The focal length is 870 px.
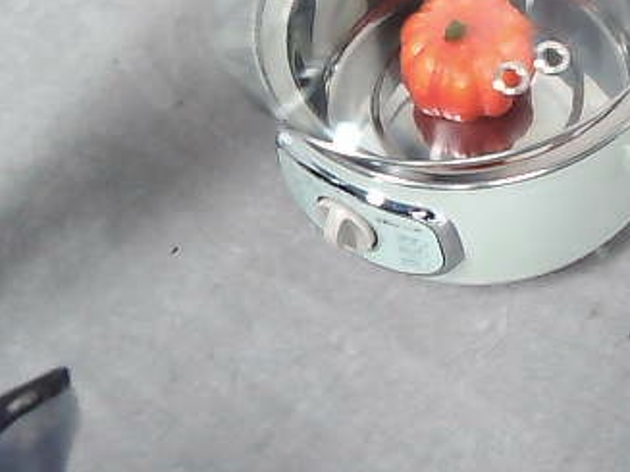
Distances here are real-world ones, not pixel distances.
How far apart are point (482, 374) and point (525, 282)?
0.211 feet

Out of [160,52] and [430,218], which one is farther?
[160,52]

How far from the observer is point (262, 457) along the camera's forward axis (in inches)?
20.20

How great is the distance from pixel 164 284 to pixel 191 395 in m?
0.08

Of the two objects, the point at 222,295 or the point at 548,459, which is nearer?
the point at 548,459

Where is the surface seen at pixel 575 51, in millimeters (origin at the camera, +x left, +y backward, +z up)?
(-165, -539, 118)

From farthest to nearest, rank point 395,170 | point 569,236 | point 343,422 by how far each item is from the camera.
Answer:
point 343,422
point 569,236
point 395,170

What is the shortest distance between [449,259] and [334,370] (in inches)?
4.33

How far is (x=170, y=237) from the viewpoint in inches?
23.51

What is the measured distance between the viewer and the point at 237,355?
54.6cm

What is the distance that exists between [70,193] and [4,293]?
8.2 centimetres

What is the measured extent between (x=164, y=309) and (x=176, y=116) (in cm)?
15.3

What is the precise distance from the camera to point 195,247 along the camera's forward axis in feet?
1.93

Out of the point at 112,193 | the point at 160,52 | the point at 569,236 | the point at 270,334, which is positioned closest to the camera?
the point at 569,236

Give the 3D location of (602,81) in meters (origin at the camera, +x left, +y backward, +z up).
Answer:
(-0.177, -0.525, 0.096)

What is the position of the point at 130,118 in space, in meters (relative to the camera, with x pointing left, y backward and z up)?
(0.136, -0.654, 0.087)

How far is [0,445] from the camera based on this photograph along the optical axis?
107 millimetres

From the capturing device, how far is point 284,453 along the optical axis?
51.1 cm

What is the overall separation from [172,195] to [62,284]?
9.3 centimetres

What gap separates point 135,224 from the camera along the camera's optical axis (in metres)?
0.61

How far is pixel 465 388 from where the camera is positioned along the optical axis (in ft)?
1.65

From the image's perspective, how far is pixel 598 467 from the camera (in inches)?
18.38

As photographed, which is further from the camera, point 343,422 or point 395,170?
point 343,422
